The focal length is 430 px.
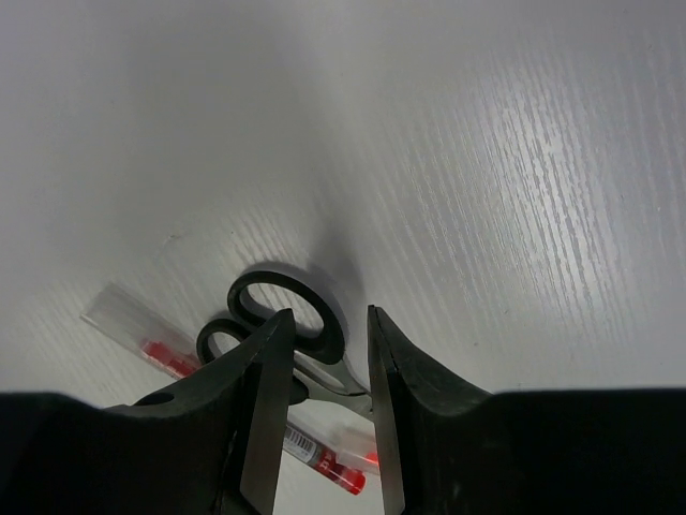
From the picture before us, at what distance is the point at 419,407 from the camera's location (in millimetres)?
64

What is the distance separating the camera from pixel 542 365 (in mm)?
164

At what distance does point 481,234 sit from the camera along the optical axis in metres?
0.149

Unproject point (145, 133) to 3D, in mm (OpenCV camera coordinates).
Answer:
(-70, -45, 148)

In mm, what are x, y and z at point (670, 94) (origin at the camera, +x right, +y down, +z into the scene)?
(99, -51, 128)

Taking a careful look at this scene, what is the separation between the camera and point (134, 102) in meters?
0.145

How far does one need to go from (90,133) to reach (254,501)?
0.444 feet

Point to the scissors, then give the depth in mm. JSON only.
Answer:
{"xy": [333, 341], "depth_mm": 166}

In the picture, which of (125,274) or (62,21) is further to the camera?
(125,274)

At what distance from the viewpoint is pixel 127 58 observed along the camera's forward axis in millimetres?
140

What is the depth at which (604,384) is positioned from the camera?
0.538ft

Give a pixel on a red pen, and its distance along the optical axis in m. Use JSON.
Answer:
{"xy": [316, 456], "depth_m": 0.184}

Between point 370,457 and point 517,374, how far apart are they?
7.3cm

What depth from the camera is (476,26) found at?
0.127m

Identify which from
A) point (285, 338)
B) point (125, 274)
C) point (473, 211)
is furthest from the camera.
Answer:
point (125, 274)

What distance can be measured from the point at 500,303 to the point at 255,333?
91 millimetres

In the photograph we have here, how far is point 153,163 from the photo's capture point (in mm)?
151

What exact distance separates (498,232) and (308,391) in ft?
0.324

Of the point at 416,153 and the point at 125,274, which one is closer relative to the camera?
the point at 416,153
